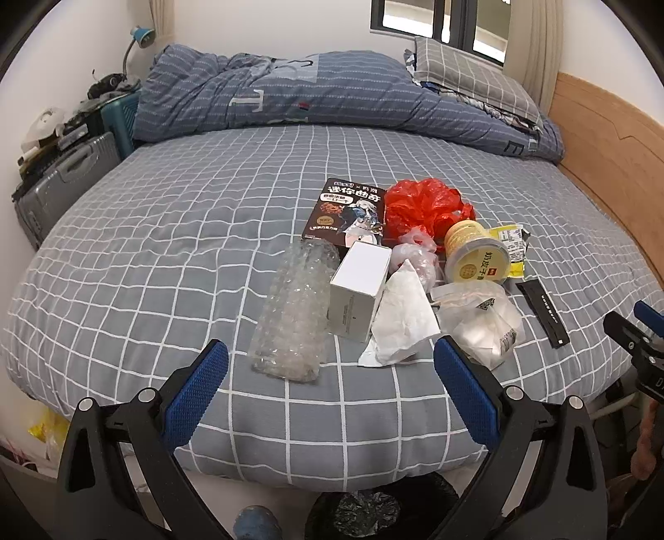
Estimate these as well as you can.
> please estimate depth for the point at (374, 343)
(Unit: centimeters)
About 23.9 centimeters.
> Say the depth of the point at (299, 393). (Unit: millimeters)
About 200 millimeters.
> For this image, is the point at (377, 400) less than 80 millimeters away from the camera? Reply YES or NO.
NO.
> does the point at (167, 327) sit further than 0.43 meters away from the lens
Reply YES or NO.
NO.
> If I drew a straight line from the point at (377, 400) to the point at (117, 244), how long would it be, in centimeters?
About 44.1 centimeters.
